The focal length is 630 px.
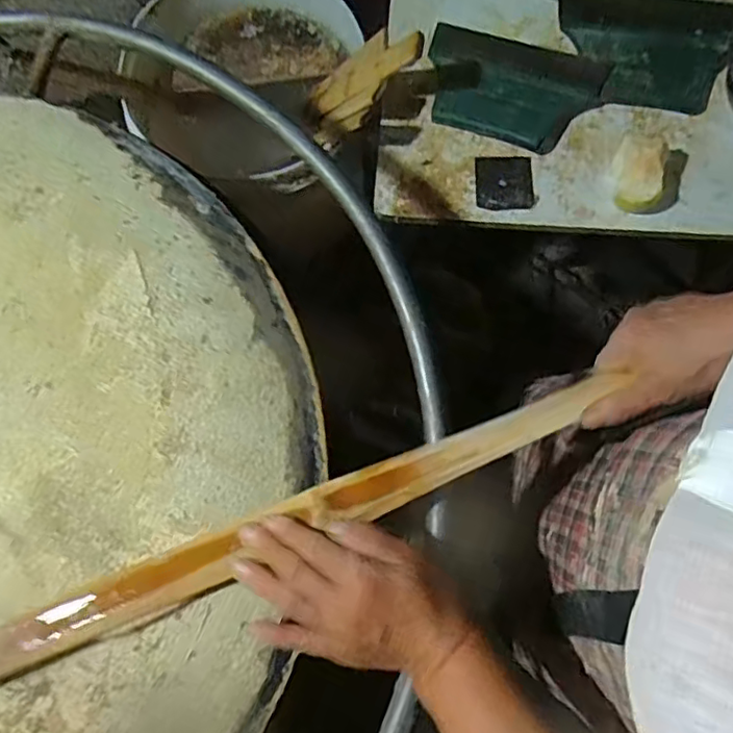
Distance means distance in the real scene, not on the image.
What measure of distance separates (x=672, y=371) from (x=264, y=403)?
0.283 meters

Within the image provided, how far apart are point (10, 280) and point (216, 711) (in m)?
0.354

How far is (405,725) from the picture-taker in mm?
448

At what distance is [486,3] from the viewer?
2.388 feet

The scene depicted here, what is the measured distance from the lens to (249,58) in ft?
2.592

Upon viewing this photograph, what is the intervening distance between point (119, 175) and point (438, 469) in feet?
1.122

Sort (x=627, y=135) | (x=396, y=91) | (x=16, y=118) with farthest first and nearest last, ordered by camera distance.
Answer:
(x=396, y=91), (x=627, y=135), (x=16, y=118)

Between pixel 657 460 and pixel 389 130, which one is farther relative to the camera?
pixel 389 130

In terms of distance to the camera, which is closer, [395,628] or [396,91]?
[395,628]

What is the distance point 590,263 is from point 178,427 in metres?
1.013

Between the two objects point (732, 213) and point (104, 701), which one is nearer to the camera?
point (104, 701)

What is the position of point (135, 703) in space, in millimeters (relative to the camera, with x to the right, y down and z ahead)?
(-157, 230, 431)

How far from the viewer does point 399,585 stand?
39.7cm

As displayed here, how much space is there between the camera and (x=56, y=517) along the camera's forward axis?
17.95 inches

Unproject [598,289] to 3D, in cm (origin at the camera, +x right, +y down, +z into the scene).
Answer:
(47.5, -15.7, 129.7)

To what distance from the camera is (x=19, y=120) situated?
1.701 feet

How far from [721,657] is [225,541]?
0.326 m

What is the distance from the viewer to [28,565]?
1.475 ft

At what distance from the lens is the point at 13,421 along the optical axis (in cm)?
46.9

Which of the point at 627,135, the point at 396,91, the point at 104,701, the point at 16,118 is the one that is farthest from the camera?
the point at 396,91

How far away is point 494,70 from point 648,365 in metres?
0.428

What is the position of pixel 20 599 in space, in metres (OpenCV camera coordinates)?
(-0.242, 0.163, 0.443)

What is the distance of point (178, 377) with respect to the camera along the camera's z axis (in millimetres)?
474
